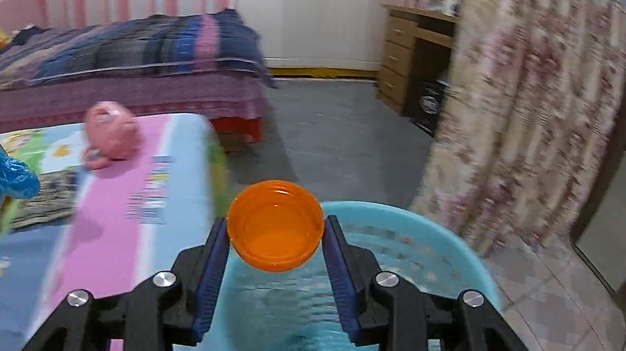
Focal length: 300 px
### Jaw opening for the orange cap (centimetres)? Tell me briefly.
Approximately 3.7 cm.

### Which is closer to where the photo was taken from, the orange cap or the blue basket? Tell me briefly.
That would be the orange cap.

